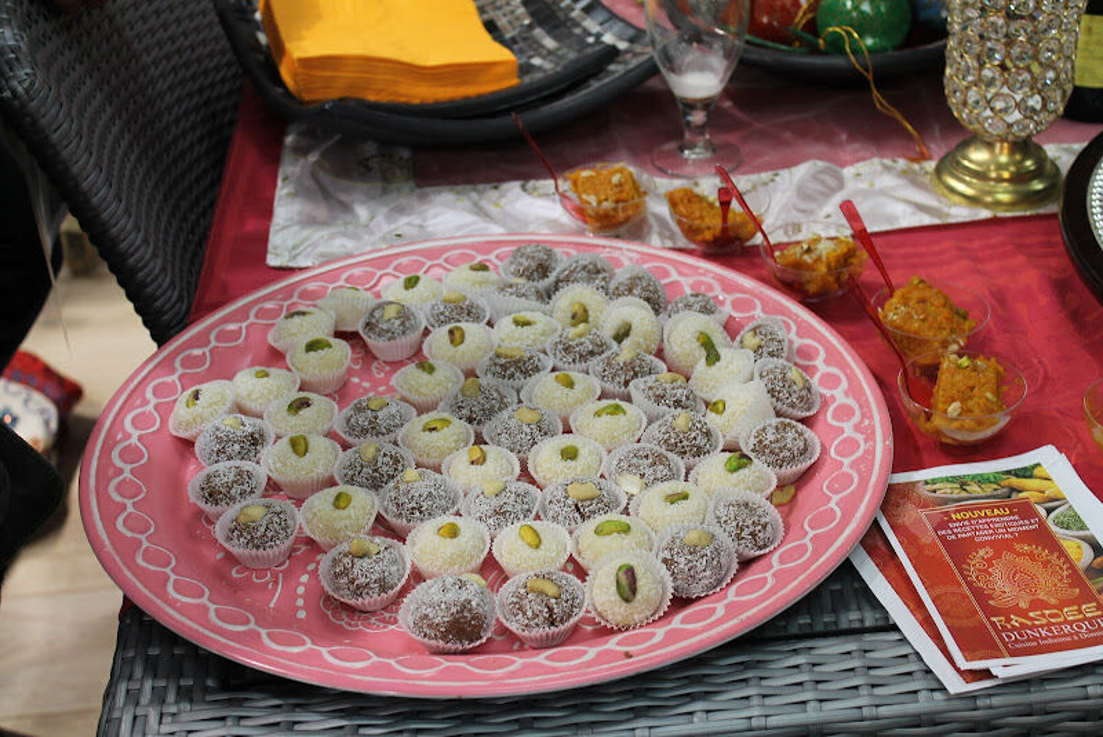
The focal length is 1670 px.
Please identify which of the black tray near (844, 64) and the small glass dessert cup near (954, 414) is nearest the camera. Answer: small glass dessert cup
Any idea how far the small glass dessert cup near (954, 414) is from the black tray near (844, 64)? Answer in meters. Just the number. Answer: 0.340
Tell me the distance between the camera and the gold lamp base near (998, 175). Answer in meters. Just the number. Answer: 1.032
